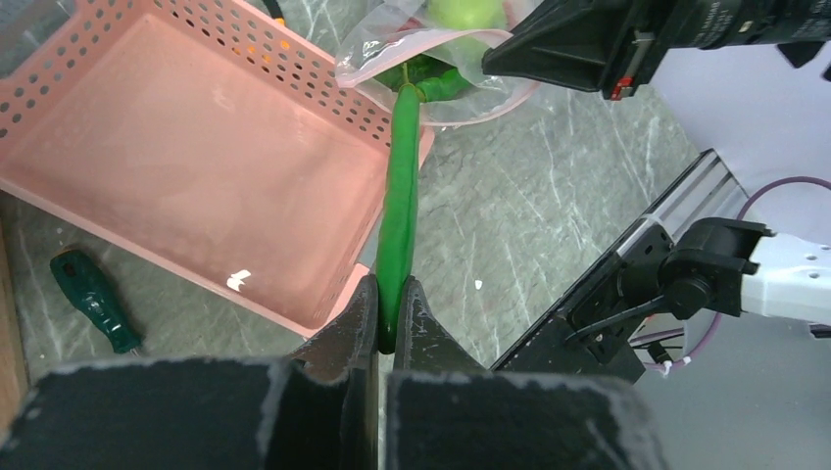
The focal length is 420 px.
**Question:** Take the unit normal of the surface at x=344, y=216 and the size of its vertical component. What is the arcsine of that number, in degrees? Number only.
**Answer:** 89

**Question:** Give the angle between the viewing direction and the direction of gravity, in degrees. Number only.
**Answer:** 24

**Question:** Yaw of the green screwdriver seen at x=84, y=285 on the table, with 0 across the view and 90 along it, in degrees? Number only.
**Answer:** 53

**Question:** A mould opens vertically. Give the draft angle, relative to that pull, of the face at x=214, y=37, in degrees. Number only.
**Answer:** 5

